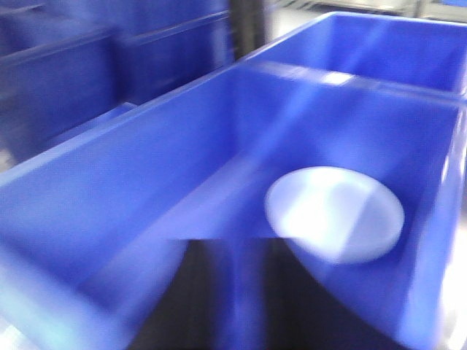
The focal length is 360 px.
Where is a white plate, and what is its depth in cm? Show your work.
Pixel: (334, 213)
Endpoints: (276, 181), (394, 244)
Apparent size = sqrt((394 - 276)**2 + (244 - 181)**2) = 134 px
True size ~ 17.3 cm
Depth = focal length * true size / apparent size = 360 * 17.3 / 134 = 46.5 cm
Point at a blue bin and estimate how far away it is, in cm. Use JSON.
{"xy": [146, 189], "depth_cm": 47.4}
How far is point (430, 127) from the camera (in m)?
0.460
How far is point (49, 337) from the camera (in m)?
0.232
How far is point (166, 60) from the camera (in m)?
0.767
